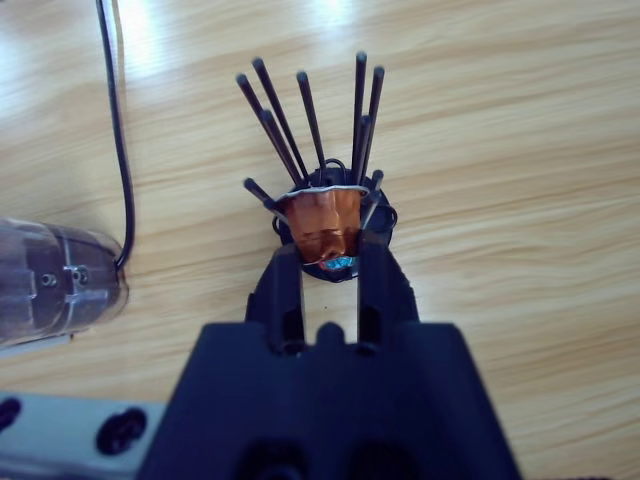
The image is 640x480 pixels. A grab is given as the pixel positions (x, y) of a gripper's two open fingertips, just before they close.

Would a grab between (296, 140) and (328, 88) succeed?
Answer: Yes

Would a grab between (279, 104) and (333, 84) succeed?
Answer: Yes

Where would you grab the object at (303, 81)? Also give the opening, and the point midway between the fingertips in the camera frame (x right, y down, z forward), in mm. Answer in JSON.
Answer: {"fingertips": [[296, 119], [325, 113]], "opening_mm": 28, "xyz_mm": [-16, -128, 277]}

